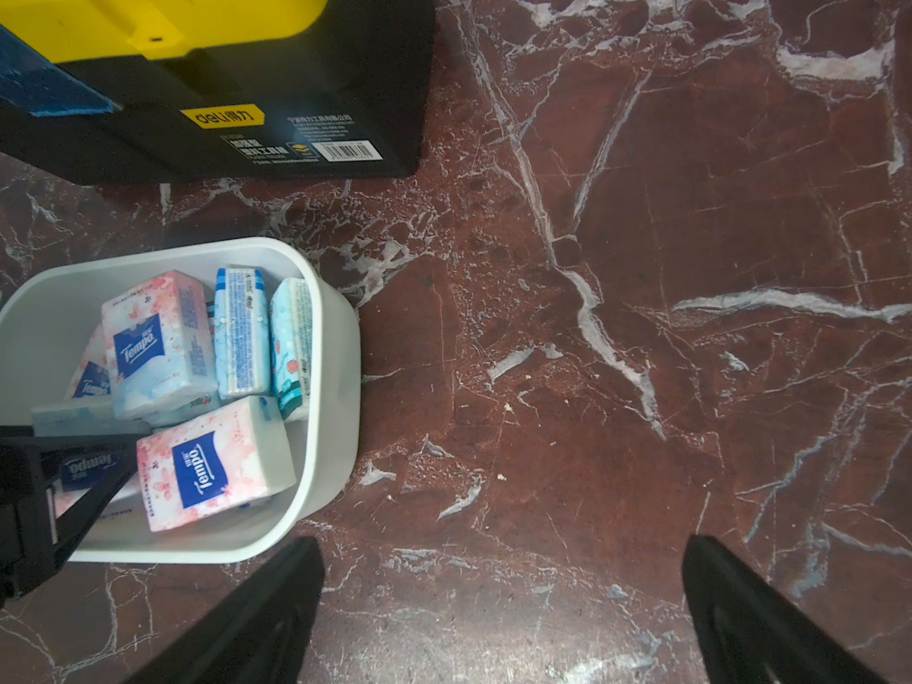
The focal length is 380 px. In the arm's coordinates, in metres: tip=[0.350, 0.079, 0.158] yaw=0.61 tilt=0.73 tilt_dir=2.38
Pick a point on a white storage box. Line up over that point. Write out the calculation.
White storage box: pixel (44, 326)
Going straight down, the gripper lands at: (544, 487)
Gap right in the picture ~ -0.349 m
Gap up in the picture ~ 0.096 m
Picture right, in the arm's axes = (cos(yaw), sin(yaw)) = (cos(0.61), sin(0.61)) = (0.820, 0.573)
Picture up, in the arm's axes = (-sin(yaw), cos(yaw)) = (-0.573, 0.820)
Move = gap right * picture right + gap up * picture up = -0.349 * (0.820, 0.573) + 0.096 * (-0.573, 0.820) = (-0.341, -0.121) m
Goal = tip + move = (0.350, 0.079) + (-0.341, -0.121) = (0.009, -0.042) m
Distance to move = sqrt((-0.341)**2 + (-0.121)**2) = 0.362 m
Already lined up (within 0.02 m)? 0.362 >= 0.02, so no
